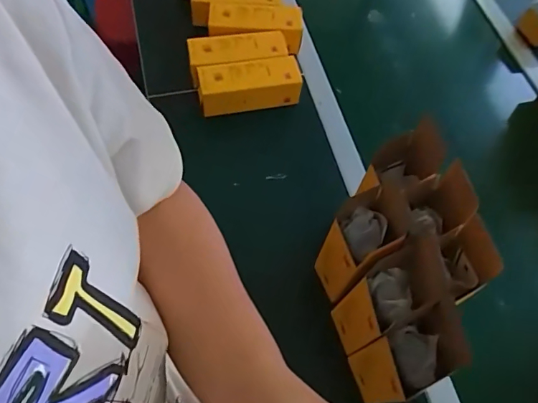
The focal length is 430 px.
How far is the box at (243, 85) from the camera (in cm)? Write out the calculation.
Edge pixels: (197, 92), (302, 78)
Real span ≈ 18.8 cm
Span in pixels = √((302 - 197)² + (92 - 78)²) = 106 px
Distance = focal length × real span / span in pixels = 430 × 18.8 / 106 = 76.3 cm
